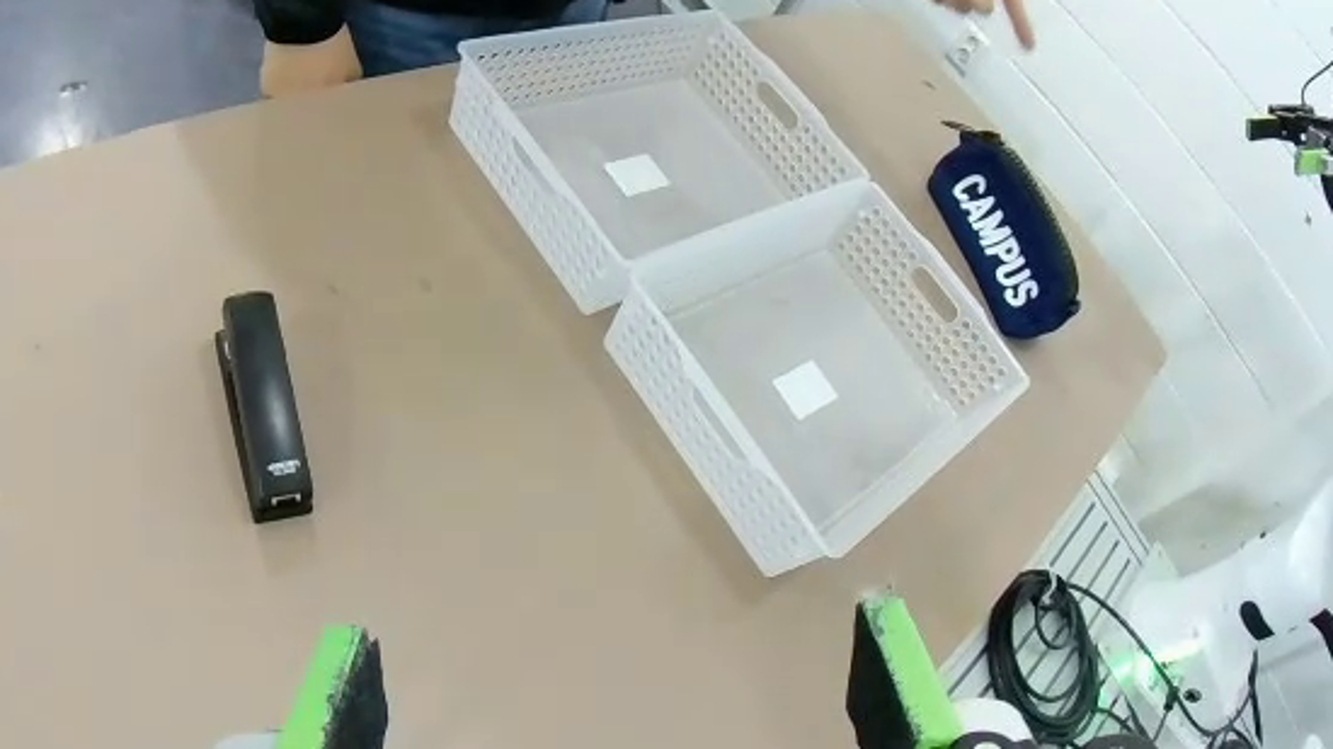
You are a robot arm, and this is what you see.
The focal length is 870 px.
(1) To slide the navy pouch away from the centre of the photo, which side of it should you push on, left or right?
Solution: left
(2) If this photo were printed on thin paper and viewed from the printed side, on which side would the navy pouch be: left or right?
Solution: right
